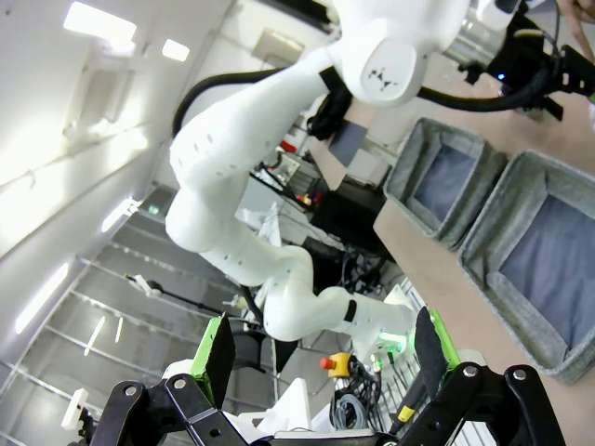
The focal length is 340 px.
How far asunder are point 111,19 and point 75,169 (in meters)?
1.299

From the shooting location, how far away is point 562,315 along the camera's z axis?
0.348 m

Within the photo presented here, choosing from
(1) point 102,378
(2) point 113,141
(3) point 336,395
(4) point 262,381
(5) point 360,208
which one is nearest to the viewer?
(3) point 336,395

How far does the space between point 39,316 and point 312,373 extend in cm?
259.8

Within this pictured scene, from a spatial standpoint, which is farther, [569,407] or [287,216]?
[287,216]

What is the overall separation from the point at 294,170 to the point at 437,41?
1882 millimetres

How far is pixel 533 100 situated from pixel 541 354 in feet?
1.068

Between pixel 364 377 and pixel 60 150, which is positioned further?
pixel 60 150

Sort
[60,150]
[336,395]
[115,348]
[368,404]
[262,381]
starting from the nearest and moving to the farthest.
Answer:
[368,404] → [336,395] → [60,150] → [115,348] → [262,381]

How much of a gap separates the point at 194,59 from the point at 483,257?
5228 mm

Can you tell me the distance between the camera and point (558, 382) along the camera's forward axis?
1.026ft

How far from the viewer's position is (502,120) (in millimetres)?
604

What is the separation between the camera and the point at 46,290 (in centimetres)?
251.4

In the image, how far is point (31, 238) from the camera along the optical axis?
2.046 metres

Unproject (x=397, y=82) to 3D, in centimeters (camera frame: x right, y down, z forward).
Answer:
(9.9, -15.2, 31.9)

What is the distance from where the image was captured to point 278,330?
2.458 ft

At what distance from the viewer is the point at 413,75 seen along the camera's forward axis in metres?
0.312

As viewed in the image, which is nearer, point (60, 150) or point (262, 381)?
point (60, 150)

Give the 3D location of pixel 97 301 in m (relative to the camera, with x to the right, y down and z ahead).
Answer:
(-2.207, 0.782, 3.148)

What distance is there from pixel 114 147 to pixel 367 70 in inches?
142.18

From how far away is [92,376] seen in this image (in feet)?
8.071

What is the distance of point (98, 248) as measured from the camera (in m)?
3.674

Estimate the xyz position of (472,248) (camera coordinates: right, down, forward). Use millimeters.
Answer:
(278, 32, 503)
